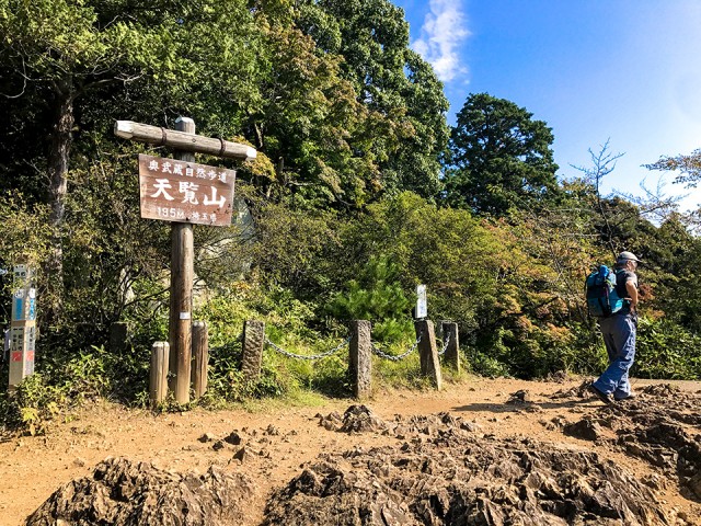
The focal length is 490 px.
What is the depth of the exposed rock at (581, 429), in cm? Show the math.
Edges: (563, 428), (600, 435)
Physical size ≈ 35.3 cm
Apparent size = sqrt((600 - 563)^2 + (435 - 428)^2) = 38 px
Depth = focal length * physical size / apparent size = 490 * 35.3 / 38 = 455.2 cm
